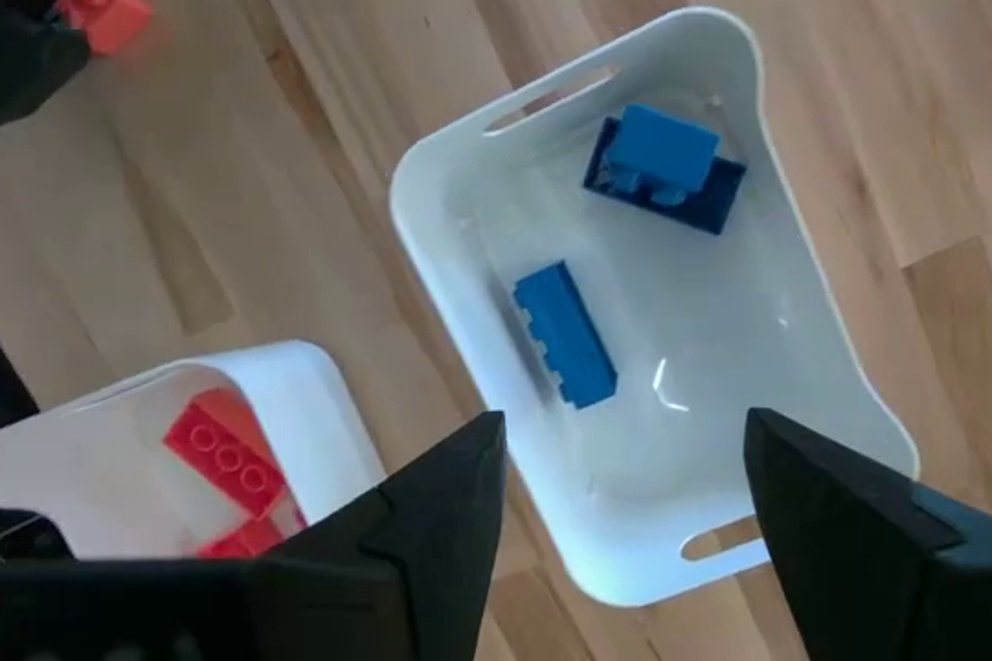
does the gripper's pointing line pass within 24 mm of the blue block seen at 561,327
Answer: No.
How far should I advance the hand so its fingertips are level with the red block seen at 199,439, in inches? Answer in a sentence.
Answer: To be level with the red block seen at 199,439, the gripper must still advance 6.5 in.
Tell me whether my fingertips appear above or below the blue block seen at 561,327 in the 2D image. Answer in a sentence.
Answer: In the 2D image, the fingertips are below the blue block seen at 561,327.
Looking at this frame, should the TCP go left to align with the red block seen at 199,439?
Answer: Yes.
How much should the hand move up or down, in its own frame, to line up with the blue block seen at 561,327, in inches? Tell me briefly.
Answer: You'd move 1.4 in down.
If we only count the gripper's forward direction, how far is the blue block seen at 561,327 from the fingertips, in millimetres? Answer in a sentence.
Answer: The gripper's remaining advance to be level with the blue block seen at 561,327 is 151 mm.
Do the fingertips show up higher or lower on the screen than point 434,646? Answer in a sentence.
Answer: The fingertips are higher in the photo.
